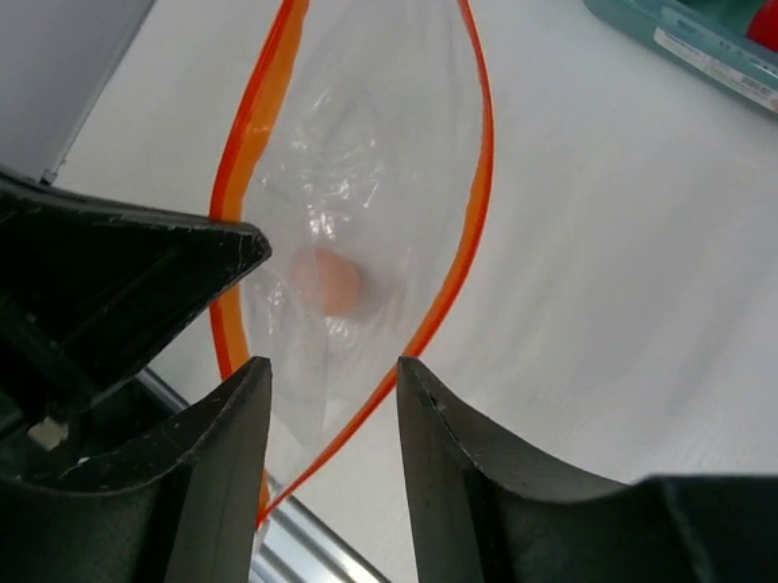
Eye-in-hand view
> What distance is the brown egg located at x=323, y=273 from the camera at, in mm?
425
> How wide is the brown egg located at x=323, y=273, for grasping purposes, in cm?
4.4
